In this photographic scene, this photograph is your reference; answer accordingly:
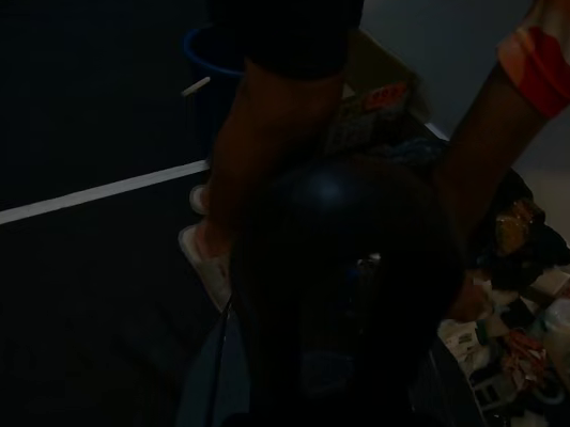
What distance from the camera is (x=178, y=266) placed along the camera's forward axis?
82.5 cm

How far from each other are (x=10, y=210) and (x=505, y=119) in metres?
0.90

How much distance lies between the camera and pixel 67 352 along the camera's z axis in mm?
698

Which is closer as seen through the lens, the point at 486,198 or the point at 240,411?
the point at 240,411

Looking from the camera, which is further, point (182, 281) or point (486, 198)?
point (182, 281)

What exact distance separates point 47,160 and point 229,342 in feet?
3.37

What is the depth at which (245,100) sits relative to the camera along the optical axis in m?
0.55

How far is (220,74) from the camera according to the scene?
0.80 m

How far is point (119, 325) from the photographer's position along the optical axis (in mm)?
737

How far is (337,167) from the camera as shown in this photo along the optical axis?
52mm

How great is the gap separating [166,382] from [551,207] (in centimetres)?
77.1

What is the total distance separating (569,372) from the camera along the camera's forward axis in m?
0.72

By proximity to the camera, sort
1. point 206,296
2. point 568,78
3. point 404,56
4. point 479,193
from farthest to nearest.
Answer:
1. point 404,56
2. point 206,296
3. point 479,193
4. point 568,78

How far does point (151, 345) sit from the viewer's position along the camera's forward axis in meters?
0.72

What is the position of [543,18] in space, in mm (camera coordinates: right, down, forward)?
(234, -177, 394)

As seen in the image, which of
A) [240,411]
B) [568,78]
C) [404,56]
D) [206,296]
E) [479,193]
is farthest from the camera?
[404,56]

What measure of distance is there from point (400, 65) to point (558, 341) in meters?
0.67

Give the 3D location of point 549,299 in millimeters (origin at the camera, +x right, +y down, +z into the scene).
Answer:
(483, 158, 798)

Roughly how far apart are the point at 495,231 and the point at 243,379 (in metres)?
0.84

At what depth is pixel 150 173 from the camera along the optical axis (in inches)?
37.91

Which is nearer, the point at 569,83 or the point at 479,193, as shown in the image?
the point at 569,83

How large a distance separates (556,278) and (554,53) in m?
0.55

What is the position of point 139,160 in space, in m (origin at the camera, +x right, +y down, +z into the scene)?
(-0.338, -0.122, 0.984)
